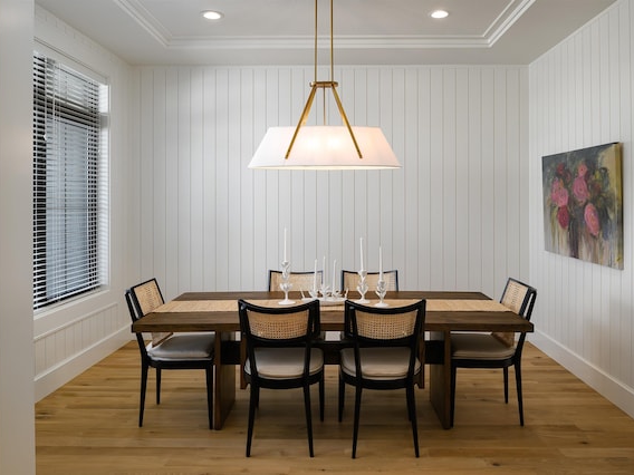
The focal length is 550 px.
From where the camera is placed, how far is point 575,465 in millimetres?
2758

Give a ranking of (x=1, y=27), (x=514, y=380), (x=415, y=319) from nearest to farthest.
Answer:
(x=1, y=27)
(x=415, y=319)
(x=514, y=380)

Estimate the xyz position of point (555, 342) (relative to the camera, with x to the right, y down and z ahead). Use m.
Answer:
(2.06, 0.91, 4.68)

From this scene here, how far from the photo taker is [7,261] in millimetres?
1824

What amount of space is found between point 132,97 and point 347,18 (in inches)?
93.5

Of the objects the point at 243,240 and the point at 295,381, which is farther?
the point at 243,240

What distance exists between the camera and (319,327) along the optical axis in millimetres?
3014

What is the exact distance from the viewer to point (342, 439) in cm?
312

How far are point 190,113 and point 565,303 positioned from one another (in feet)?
12.6

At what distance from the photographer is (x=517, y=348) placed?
10.8ft

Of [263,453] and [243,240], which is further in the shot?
[243,240]

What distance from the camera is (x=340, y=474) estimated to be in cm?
271

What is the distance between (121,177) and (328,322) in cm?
299

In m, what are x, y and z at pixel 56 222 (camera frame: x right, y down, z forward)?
(-1.94, -0.11, 4.13)

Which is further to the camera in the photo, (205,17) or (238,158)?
(238,158)

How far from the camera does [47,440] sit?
10.4ft

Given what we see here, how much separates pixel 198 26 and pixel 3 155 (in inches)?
117

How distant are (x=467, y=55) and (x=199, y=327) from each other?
11.4 feet

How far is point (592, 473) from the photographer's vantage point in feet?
8.78

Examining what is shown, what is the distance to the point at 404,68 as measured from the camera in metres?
5.28

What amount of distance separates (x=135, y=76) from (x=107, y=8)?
155cm

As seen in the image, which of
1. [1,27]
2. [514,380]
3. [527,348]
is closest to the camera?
[1,27]

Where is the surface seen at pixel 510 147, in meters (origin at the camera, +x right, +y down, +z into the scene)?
(1.89, -0.88, 5.29)
